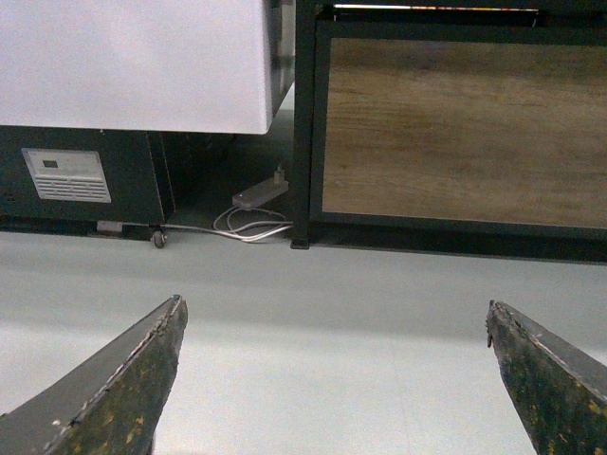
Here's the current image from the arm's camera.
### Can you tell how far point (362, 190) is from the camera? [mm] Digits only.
922

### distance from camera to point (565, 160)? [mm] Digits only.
848

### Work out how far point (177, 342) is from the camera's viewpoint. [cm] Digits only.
9.4

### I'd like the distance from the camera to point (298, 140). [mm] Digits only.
863

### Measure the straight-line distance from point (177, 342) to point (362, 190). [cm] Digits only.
85.6

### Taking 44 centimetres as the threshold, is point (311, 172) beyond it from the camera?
Yes.

